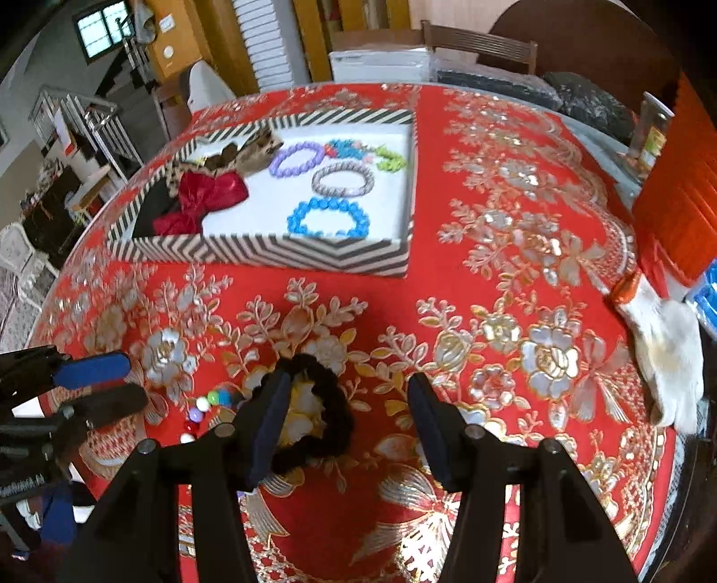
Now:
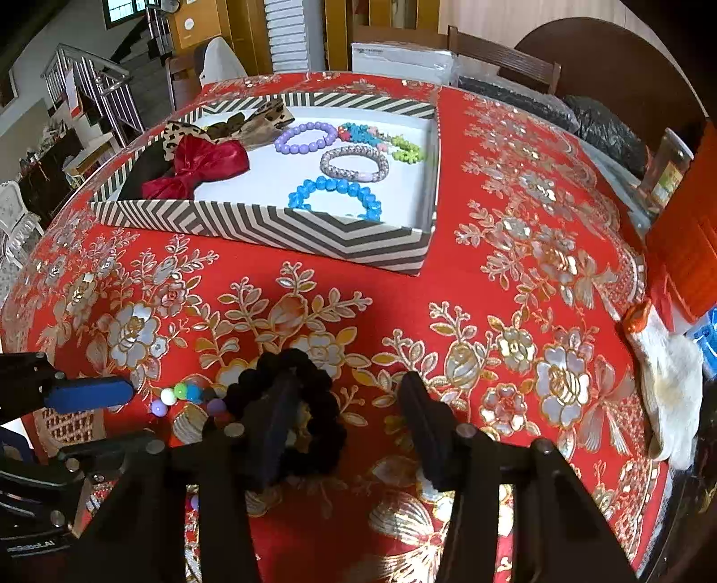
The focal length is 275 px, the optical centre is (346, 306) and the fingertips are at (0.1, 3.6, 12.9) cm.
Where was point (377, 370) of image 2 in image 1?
[376, 362]
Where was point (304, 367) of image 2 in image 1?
[312, 368]
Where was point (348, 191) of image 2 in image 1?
[339, 207]
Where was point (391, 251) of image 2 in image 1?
[377, 260]
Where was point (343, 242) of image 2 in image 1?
[336, 258]
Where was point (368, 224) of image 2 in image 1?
[354, 240]
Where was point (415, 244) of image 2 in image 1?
[397, 252]
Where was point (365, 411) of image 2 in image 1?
[368, 398]
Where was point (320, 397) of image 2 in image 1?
[328, 390]
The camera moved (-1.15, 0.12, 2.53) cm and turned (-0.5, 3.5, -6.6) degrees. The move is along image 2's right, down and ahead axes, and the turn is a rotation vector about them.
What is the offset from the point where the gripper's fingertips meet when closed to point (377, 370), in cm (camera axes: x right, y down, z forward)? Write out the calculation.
In image 1: (376, 362)
Lens distortion: small
With the camera's turn undone = (376, 362) rotated by (0.5, -3.5, 6.6) degrees = (353, 361)
Parallax in x = 353 − 377 = -24 px
Pixels from centre = 353 − 346 = 7 px
Depth = (focal length × move right − pixels from centre × move ahead) / parallax = (275 × (-1.15) − 7 × 2.53) / (-24) = (-316.25 − 17.71) / (-24) = -333.96 / (-24) = 13.9 cm
Right of the camera = (x − centre x) × depth / focal length = (377 − 346) × 13.9 / 275 = 1.6 cm
Down from the camera = (y − centre y) × depth / focal length = (370 − 306) × 13.9 / 275 = 3.2 cm
From the fingertips = (right, down, depth) − fingertips = (1.6, 3.2, 13.9) − (0.1, 3.6, 12.9) = (1.5, -0.4, 1.0) cm
Is that point where the fingertips would close? maybe
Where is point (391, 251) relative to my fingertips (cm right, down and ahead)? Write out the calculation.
In image 1: (377, 260)
Lens distortion: small
With the camera's turn undone = (377, 260) rotated by (0.5, -3.5, 6.6) degrees = (365, 261)
Parallax in x = 365 − 391 = -26 px
Pixels from centre = 365 − 346 = 19 px
Depth = (focal length × move right − pixels from centre × move ahead) / parallax = (275 × (-1.15) − 19 × 2.53) / (-26) = (-316.25 − 48.07) / (-26) = -364.32 / (-26) = 14.0 cm
Right of the camera = (x − centre x) × depth / focal length = (391 − 346) × 14.0 / 275 = 2.3 cm
Down from the camera = (y − centre y) × depth / focal length = (251 − 306) × 14.0 / 275 = -2.8 cm
From the fingertips = (right, down, depth) − fingertips = (2.3, -2.8, 14.0) − (0.1, 3.6, 12.9) = (2.2, -6.4, 1.1) cm
Is that point where the fingertips would close? no
